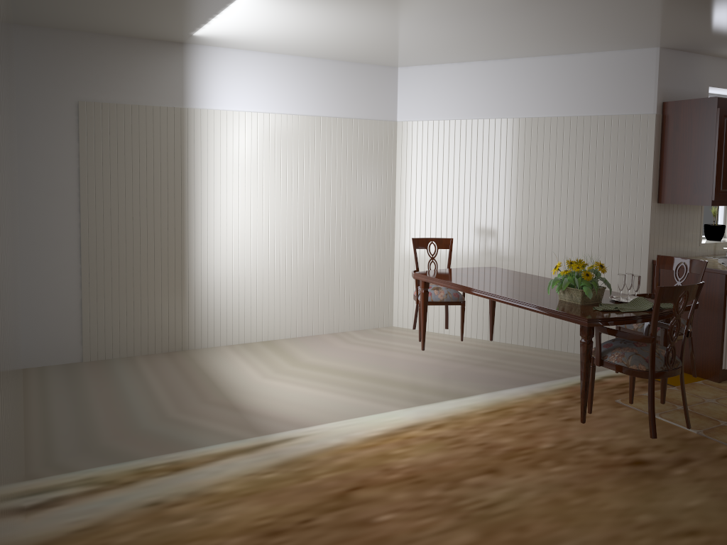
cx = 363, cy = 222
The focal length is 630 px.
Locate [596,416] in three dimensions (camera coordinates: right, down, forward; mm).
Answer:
(1419, 1184, 3831)

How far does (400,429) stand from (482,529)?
41.0 inches

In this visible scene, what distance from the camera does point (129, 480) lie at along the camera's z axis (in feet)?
9.62

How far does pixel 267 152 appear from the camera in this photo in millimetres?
5301

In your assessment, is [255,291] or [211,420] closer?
[211,420]

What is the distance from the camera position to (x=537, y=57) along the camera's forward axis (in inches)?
206

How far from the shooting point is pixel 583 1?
11.7ft

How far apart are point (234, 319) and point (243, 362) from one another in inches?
22.1

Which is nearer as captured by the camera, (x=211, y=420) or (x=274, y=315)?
(x=211, y=420)

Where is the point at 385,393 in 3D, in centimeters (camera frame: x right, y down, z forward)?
(15, 114, 417)

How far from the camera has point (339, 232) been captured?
5679 millimetres

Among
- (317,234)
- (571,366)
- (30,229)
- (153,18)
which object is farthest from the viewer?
(317,234)

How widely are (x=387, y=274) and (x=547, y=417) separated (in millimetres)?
2432

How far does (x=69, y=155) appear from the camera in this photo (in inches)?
181

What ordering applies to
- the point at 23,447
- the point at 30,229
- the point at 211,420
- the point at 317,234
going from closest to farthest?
the point at 23,447 < the point at 211,420 < the point at 30,229 < the point at 317,234

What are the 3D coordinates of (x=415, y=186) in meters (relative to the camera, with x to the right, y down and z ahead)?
(0.48, -0.33, 5.82)

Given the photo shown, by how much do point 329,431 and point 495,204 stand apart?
2694 mm

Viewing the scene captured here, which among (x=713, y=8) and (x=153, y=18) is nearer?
(x=713, y=8)

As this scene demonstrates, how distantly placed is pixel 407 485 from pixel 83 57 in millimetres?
3710

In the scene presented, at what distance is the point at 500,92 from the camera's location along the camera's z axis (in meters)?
5.39

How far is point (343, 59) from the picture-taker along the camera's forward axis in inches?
216

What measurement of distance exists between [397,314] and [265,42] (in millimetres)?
2756

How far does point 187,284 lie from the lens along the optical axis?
5.06 meters
